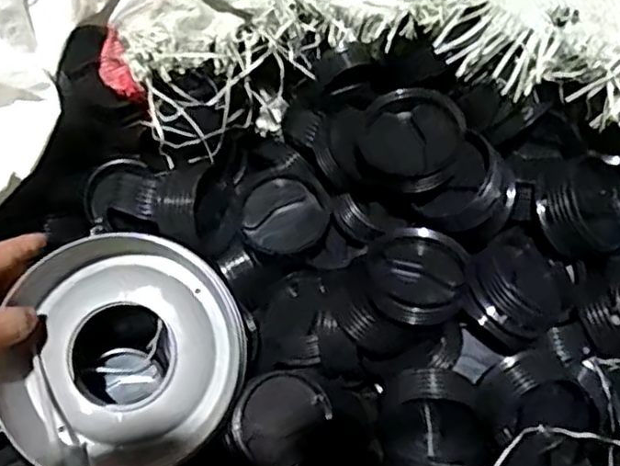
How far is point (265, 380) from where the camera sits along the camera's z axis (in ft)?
1.52

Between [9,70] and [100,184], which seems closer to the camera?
[9,70]

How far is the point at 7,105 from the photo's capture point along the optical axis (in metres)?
0.54

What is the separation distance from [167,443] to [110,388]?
0.266 feet

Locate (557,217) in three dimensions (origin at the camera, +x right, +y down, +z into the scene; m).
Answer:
(0.170, -0.011, 0.474)

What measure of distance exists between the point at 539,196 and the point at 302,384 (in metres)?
0.21

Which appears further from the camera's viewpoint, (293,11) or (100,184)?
(100,184)

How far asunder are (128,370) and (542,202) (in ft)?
1.07

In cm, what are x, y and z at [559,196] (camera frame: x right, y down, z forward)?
(17.2, -2.5, 47.3)

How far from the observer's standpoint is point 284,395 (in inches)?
18.30

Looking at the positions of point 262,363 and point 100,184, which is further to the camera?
point 100,184

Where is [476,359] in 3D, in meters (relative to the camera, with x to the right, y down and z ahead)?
(0.122, 0.093, 0.506)

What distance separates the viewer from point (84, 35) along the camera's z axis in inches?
20.45

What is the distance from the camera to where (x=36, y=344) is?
461mm

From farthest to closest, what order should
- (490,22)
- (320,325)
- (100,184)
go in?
(100,184) > (320,325) > (490,22)

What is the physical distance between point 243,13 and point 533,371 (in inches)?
12.24

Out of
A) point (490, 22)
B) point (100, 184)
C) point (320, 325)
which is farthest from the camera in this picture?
point (100, 184)

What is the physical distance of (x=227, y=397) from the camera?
0.47m

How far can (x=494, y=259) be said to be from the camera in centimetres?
49.0

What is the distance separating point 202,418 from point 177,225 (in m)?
0.14

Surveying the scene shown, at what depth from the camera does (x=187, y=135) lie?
1.632 feet

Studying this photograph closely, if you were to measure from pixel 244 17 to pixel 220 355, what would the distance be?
9.32 inches

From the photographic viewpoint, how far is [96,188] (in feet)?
1.82
